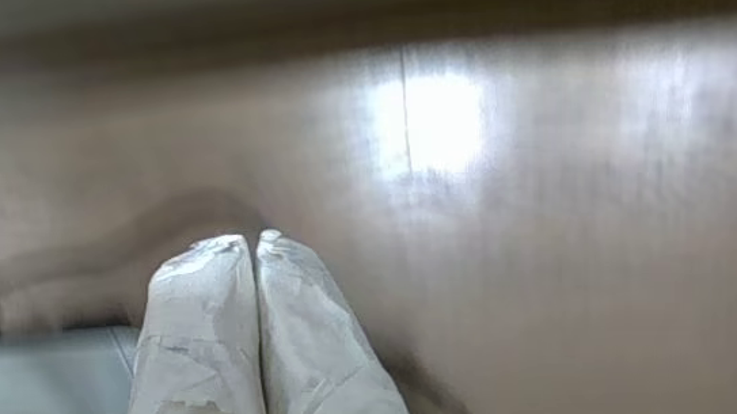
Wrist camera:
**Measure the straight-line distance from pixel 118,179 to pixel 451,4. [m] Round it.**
0.39 m

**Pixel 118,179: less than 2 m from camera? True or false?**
True

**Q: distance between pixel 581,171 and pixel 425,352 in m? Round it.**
0.23 m

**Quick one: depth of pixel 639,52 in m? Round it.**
0.93 m

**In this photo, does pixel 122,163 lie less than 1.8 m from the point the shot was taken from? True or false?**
True

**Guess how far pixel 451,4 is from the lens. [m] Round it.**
0.93 m

